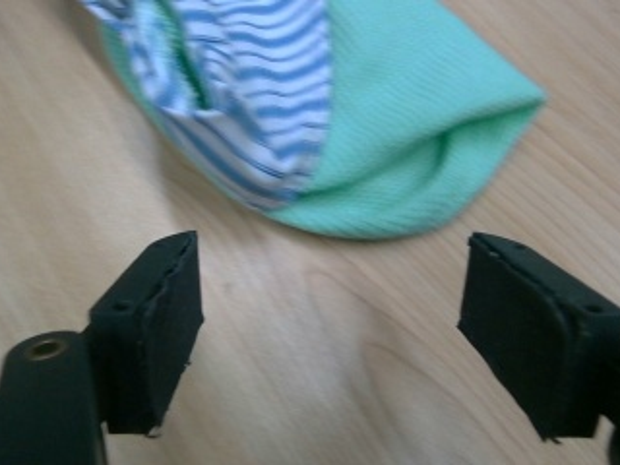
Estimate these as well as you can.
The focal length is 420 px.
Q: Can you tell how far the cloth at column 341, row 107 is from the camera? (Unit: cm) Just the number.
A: 14.8
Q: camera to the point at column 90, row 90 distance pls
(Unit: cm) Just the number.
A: 14.8
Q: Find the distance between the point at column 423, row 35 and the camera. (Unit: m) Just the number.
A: 0.159
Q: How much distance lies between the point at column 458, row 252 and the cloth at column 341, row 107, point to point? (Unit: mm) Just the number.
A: 64
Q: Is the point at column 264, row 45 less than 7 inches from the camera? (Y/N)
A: Y
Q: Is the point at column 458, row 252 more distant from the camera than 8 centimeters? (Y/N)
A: Y
